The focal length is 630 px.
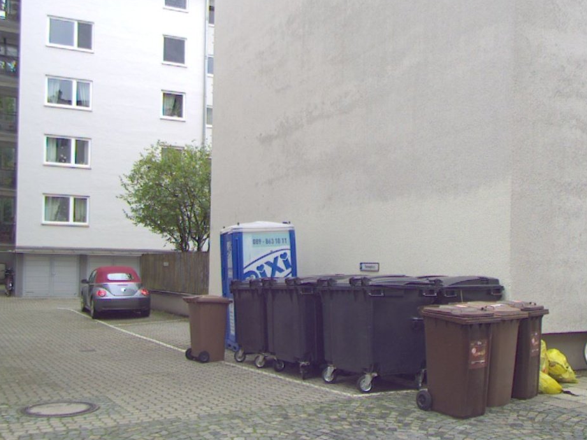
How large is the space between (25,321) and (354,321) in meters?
11.8

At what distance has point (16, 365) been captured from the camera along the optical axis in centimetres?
907

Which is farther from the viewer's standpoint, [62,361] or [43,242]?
[43,242]

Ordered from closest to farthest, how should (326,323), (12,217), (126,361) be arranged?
(326,323), (126,361), (12,217)

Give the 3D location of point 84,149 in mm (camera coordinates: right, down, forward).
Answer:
(-10450, -3356, 31319)

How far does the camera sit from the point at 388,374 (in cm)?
824

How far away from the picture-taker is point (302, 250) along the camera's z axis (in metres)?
12.5

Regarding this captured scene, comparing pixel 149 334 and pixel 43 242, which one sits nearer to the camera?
pixel 149 334

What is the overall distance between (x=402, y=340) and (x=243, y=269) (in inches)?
174

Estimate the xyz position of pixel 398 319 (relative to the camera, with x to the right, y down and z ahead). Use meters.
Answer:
(1.21, 1.10, 7.19)

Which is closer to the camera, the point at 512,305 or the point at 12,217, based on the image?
the point at 512,305

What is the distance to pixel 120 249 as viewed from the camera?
31200mm

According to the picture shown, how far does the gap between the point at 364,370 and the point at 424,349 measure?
0.96 metres

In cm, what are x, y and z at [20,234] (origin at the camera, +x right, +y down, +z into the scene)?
(-1308, 70, 2975)

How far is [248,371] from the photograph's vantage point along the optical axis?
8739 millimetres

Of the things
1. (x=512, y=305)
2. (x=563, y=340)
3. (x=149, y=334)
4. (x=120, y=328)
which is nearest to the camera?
(x=512, y=305)

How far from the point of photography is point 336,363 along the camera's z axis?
7947 millimetres

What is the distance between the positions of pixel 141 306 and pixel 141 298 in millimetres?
632

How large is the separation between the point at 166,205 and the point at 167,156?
5.18ft

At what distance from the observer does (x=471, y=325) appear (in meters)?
6.24

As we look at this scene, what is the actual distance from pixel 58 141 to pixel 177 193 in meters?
17.0

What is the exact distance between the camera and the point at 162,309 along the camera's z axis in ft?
64.3

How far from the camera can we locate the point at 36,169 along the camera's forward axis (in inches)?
1188
